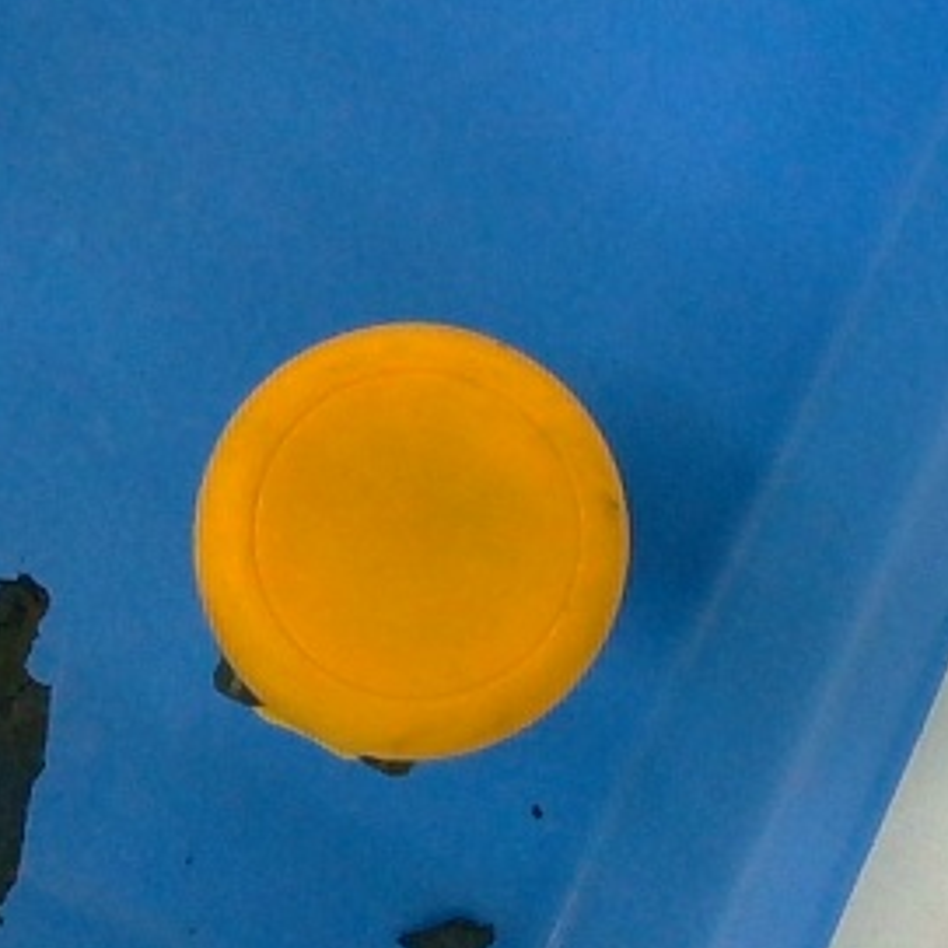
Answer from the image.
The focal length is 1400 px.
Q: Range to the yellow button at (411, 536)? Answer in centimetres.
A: About 12.0 centimetres.
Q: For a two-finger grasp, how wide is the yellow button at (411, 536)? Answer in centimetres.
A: About 3.7 centimetres.
